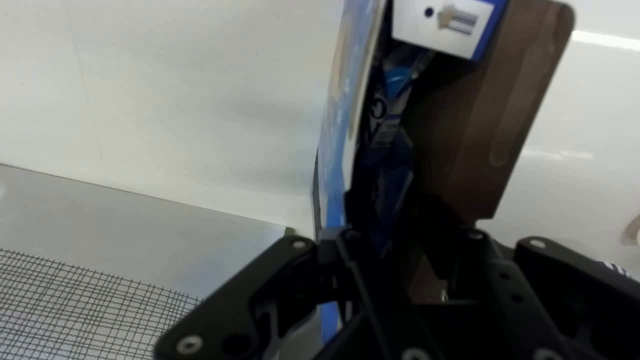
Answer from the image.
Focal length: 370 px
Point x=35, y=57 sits 253 millimeters from the camera.
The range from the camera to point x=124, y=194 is 314 millimeters.
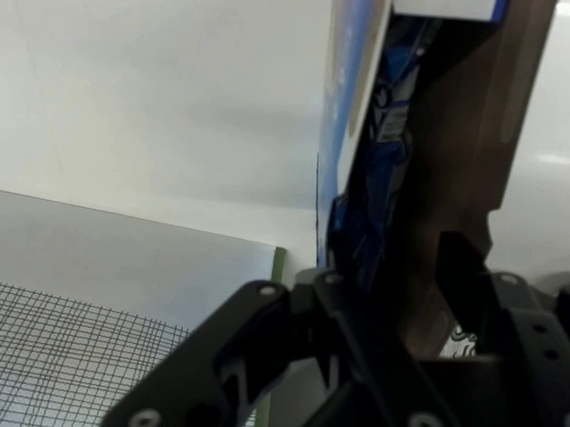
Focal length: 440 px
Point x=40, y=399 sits 230 millimeters from the camera.
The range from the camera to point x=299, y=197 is 327 millimeters.
